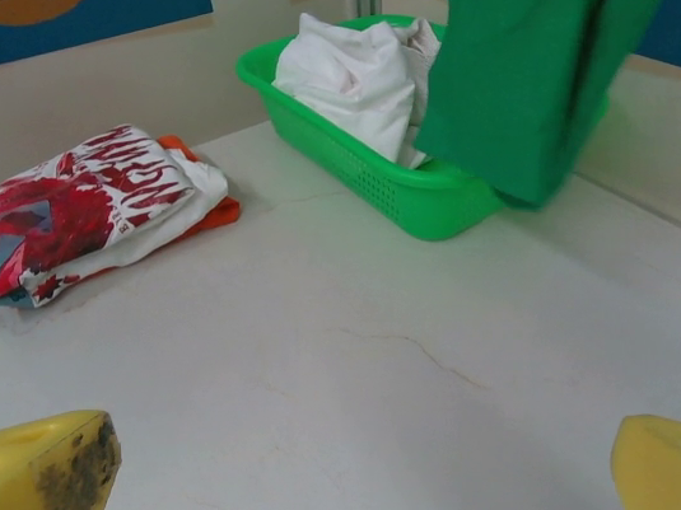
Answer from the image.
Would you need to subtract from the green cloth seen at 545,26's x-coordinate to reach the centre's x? yes
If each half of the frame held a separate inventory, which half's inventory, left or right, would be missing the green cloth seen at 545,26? left
